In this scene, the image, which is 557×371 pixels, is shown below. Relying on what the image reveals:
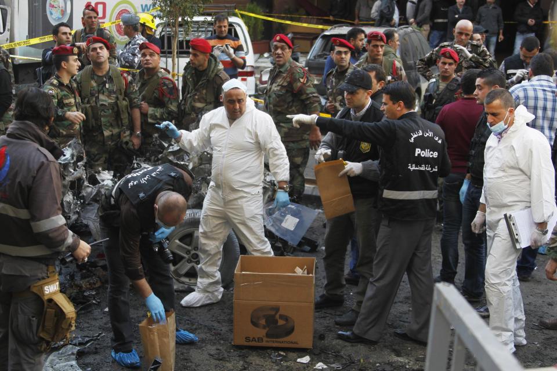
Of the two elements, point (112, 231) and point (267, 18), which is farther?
point (267, 18)

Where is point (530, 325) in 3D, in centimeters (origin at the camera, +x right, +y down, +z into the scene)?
(217, 121, 555)

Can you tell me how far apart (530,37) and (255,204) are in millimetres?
4527

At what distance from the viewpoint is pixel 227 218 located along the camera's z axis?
5.66 metres

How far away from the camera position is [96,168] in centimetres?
736

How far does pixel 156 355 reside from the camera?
14.4 ft

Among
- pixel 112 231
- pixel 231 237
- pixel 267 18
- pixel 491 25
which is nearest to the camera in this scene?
pixel 112 231

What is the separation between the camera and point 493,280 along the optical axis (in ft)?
15.8

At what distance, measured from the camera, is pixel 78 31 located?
970 cm

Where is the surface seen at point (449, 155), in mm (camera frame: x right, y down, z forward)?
(1640, -292, 6188)

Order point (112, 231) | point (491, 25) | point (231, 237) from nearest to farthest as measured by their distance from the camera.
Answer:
point (112, 231) < point (231, 237) < point (491, 25)

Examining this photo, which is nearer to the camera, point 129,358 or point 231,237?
point 129,358

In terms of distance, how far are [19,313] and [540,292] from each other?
15.6 feet

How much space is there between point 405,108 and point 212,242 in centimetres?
205

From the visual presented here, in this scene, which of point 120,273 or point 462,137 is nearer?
point 120,273

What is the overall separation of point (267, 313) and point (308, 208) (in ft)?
5.66

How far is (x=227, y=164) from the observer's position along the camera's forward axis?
5492mm

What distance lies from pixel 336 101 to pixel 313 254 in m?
2.12

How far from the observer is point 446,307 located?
2.09 m

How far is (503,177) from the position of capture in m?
4.78

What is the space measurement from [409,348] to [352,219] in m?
1.19

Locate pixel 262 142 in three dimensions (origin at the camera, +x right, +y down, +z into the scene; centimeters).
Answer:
(-14, -36, 548)

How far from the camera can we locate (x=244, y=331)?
5.04 m
